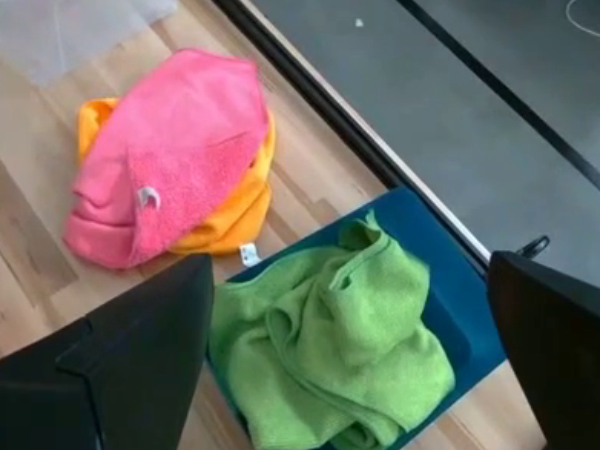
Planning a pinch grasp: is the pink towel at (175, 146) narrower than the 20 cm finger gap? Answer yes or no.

yes

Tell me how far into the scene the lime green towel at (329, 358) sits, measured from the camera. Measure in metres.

Estimated at 0.385 m.

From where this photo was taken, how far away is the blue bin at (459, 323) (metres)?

0.485 m, roughly.

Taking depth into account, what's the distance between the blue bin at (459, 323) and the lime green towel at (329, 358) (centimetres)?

Close to 16.5 cm.

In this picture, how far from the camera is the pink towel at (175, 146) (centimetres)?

Maybe 50.0 cm.

